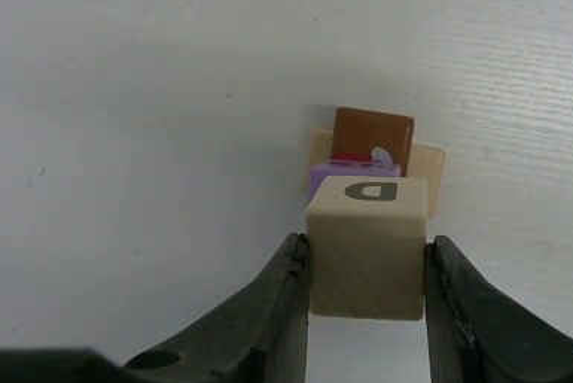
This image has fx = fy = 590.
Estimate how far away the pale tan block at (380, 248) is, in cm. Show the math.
Physical span ~ 2.7 cm
Edges: (310, 248), (423, 248)
Apparent span = 423 - 310 = 113 px
Distance = focal length * physical span / apparent span = 590 * 2.7 / 113 = 14.1 cm
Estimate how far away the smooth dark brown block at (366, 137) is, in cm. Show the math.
Physical span ~ 3.0 cm
Edges: (334, 131), (411, 147)
Apparent span = sqrt((411 - 334)**2 + (147 - 131)**2) = 79 px
Distance = focal length * physical span / apparent span = 590 * 3.0 / 79 = 22.4 cm
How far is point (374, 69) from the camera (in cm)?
25.9
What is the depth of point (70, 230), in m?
0.278
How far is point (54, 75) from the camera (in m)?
0.271
